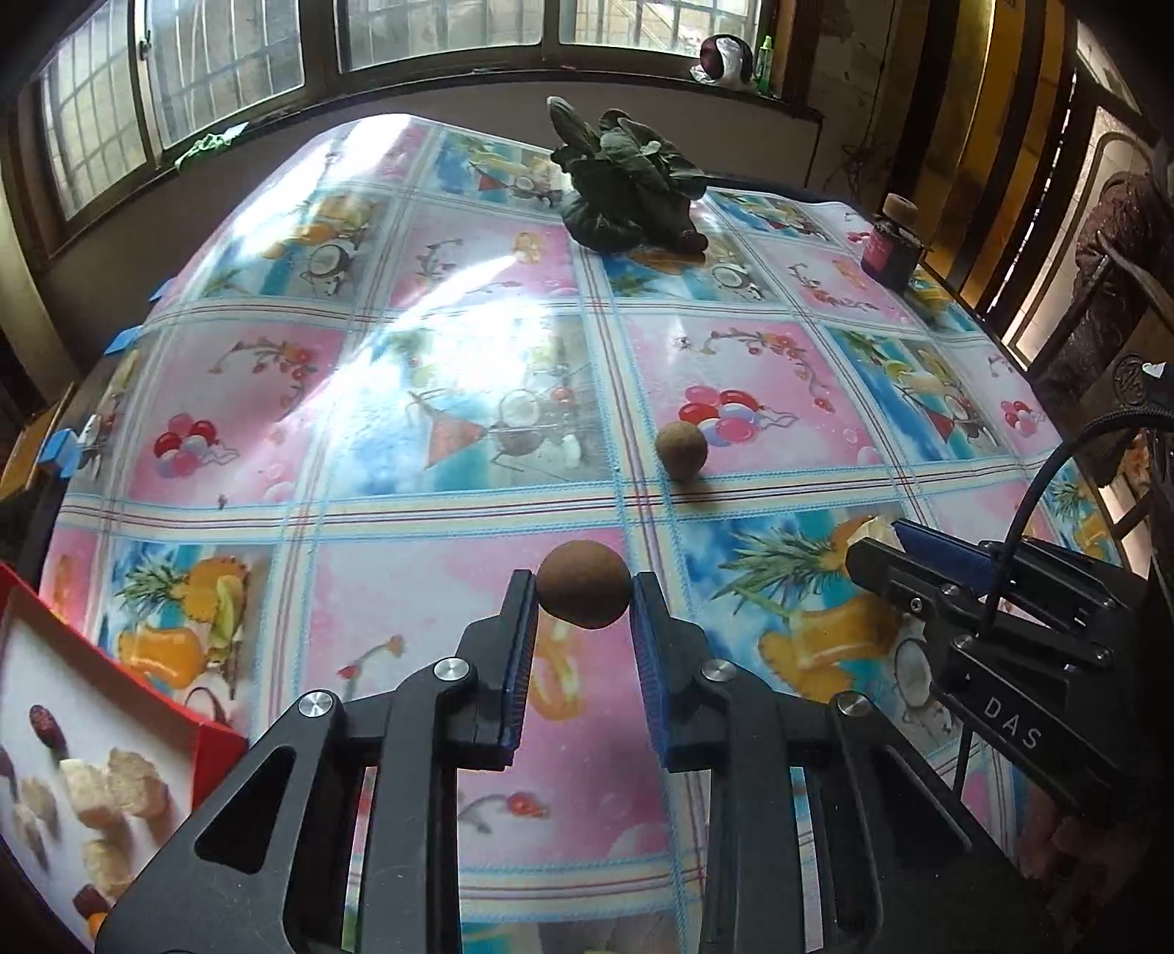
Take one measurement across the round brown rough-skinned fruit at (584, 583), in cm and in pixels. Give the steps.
True size ~ 2.3 cm
Endpoints: (570, 623), (600, 542)
Size in pixels = sqrt((600 - 570)**2 + (623 - 542)**2) = 86 px
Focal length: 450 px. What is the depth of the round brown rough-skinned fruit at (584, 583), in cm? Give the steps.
Depth = focal length * true size / size in pixels = 450 * 2.3 / 86 = 12.0 cm
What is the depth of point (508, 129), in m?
0.869
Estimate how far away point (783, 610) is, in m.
0.160
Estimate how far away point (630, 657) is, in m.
0.149
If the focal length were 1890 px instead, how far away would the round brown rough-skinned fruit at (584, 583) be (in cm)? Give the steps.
Depth = focal length * true size / size in pixels = 1890 * 2.3 / 86 = 50.5 cm
